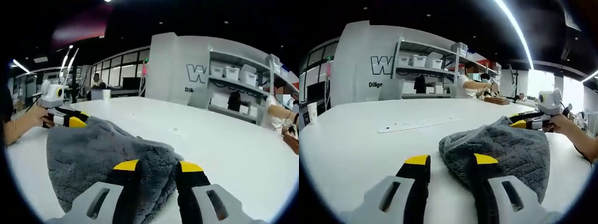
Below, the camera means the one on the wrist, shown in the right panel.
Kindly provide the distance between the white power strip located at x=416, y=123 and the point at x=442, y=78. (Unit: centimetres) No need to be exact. 322 centimetres
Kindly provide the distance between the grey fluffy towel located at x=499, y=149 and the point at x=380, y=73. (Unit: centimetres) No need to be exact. 296 centimetres
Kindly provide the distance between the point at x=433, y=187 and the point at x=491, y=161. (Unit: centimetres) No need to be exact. 8 centimetres
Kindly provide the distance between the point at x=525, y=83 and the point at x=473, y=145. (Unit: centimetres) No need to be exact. 640 centimetres
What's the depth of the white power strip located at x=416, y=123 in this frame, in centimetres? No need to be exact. 30 centimetres
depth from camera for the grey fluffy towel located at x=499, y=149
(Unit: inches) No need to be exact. 5 inches
